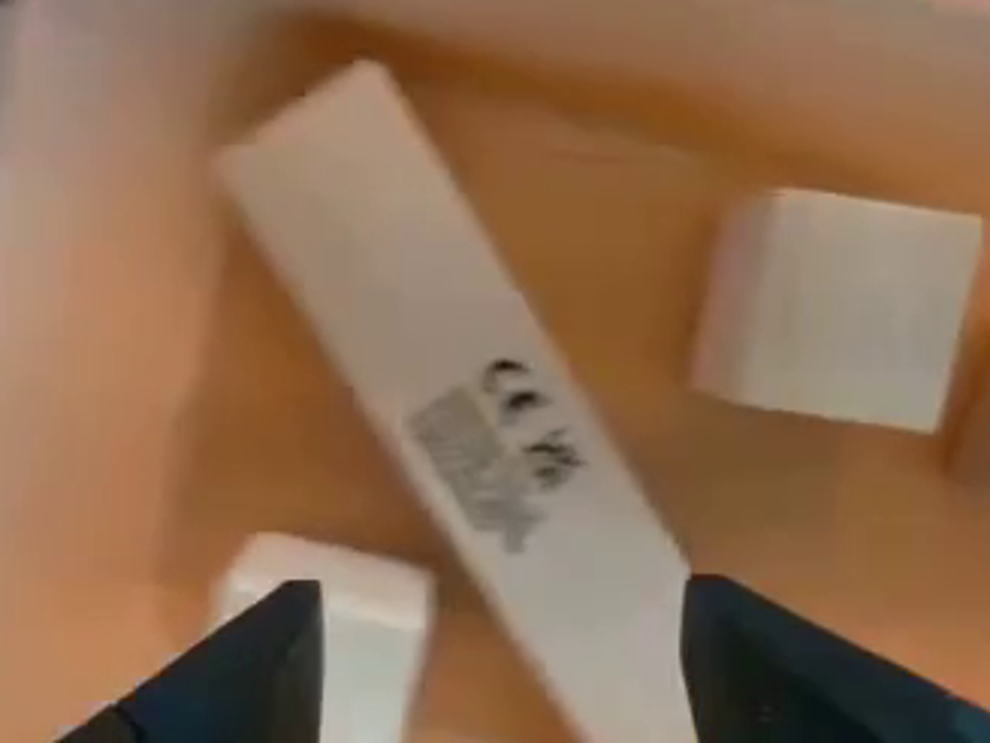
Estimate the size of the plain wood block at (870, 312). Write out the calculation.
Real size ≈ 3.7 cm
Opposite edges: (712, 285), (961, 329)
Size in pixels = sqrt((961 - 712)^2 + (329 - 285)^2) = 253 px
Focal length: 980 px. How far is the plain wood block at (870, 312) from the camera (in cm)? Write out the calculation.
Depth = focal length * real size / size in pixels = 980 * 3.7 / 253 = 14.3 cm
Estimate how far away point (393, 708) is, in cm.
16.0
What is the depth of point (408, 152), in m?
0.146
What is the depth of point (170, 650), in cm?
18.0
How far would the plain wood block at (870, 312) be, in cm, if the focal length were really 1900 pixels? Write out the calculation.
Depth = focal length * real size / size in pixels = 1900 * 3.7 / 253 = 27.8 cm
